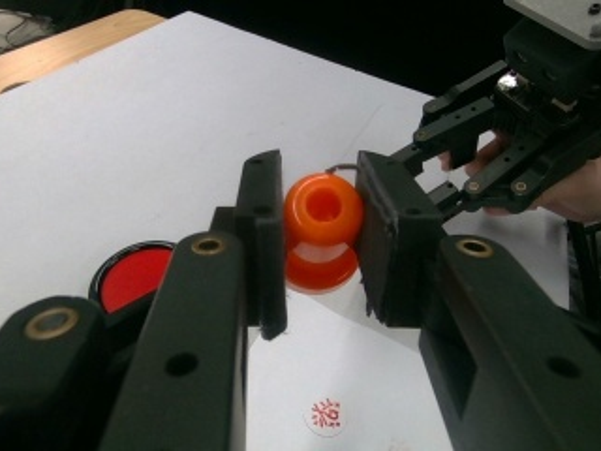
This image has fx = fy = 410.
true distance the spot at pixel (220,311) to the spot at pixel (397,232): 3.9 centimetres
the spot at pixel (173,74) z-depth: 42.8 centimetres
the spot at pixel (220,311)-to-spot at pixel (115,81) depth gap: 34.2 centimetres
dist the spot at pixel (246,138) to the spot at pixel (96,77): 17.1 centimetres
distance from the spot at pixel (325,404) to the spot at pixel (173,74): 36.3 centimetres
the spot at pixel (246,138) distance from lens: 37.0 centimetres
